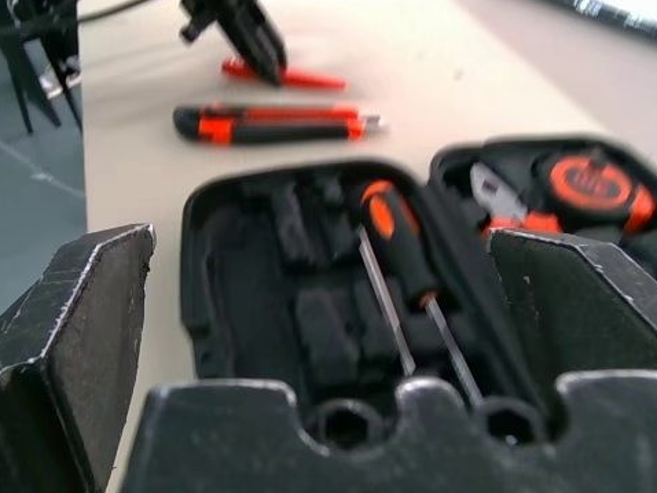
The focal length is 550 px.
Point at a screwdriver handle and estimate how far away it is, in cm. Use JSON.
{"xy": [389, 219], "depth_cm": 30.1}
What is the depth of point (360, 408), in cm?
5.4
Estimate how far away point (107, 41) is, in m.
0.500
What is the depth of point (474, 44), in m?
0.502
